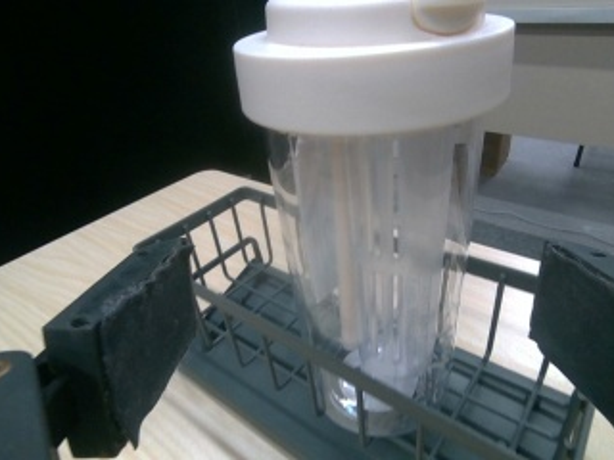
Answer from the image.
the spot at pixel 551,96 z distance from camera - 126 cm.
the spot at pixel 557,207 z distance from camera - 155 cm.
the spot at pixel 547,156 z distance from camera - 193 cm.
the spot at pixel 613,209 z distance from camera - 150 cm.
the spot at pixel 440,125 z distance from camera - 11 cm.
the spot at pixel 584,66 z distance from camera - 116 cm.
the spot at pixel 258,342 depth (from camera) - 28 cm.
